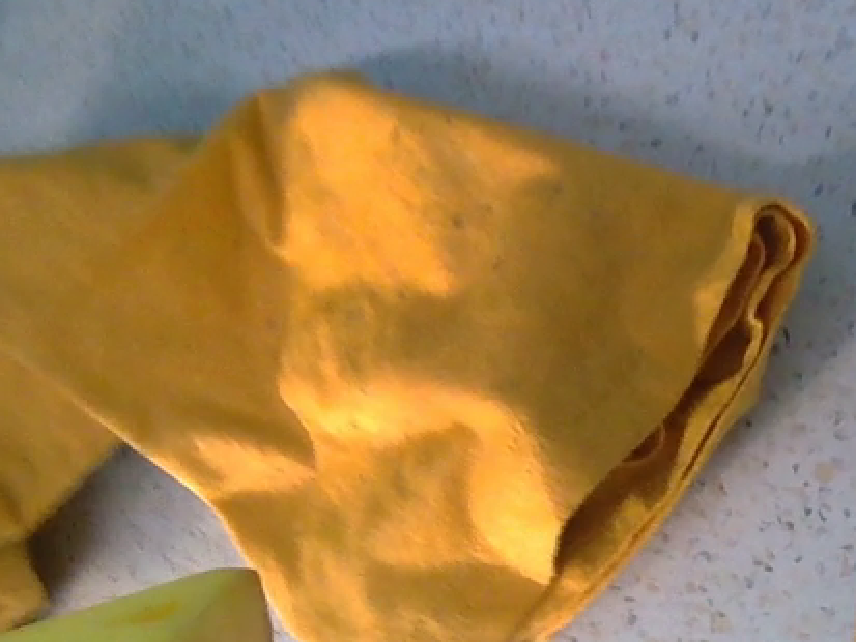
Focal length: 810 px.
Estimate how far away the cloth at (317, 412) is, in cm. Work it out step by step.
Real span ≈ 15.0 cm
Edges: (287, 627), (365, 86)
Apparent span = √((365 - 287)² + (627 - 86)²) = 547 px
Distance = focal length × real span / apparent span = 810 × 15.0 / 547 = 22.2 cm
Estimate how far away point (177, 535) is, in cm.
27.7
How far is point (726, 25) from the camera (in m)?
0.214
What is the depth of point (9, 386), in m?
0.266
